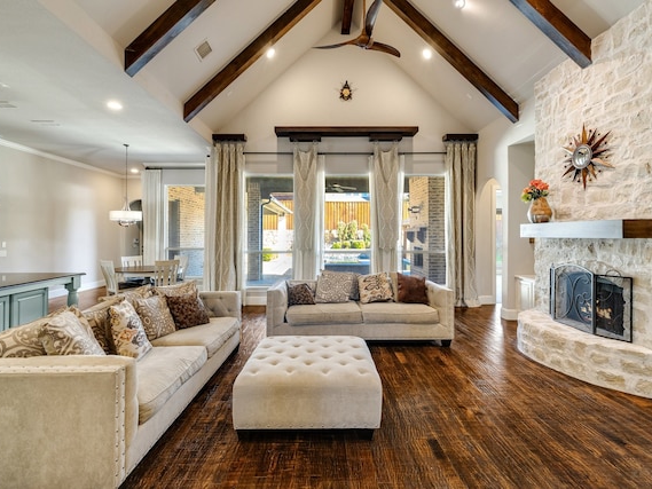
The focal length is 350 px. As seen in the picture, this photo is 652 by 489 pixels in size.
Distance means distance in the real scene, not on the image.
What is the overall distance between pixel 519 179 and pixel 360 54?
3.57 m

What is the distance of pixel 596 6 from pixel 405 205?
3893mm

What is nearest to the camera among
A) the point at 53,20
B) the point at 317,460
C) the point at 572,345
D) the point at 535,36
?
the point at 317,460

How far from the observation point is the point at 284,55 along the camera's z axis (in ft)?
19.5

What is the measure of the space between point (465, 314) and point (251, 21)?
17.5 ft

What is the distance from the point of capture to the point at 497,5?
3.99 meters

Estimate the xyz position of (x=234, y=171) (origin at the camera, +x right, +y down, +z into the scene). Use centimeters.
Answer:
(-166, -133, 641)

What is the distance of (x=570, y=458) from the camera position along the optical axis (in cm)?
208

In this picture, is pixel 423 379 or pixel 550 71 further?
pixel 550 71

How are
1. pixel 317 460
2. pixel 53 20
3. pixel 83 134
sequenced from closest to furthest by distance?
pixel 317 460
pixel 53 20
pixel 83 134

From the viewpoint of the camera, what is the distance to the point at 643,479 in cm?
191

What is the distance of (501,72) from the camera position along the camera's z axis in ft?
15.9

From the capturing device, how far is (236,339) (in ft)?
12.9

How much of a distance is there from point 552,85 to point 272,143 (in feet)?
14.5

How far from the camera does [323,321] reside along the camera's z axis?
4098 mm

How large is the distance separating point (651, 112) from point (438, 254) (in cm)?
401

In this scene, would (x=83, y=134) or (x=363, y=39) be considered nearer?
(x=363, y=39)

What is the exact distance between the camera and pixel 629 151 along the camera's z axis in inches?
126

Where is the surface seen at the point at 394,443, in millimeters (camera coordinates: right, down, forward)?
(438, 1268, 2232)

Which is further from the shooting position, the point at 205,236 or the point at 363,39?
the point at 205,236

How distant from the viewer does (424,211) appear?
22.1 feet

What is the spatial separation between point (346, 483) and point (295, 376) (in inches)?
26.3

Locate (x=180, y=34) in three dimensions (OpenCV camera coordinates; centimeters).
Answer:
(-160, -231, 390)
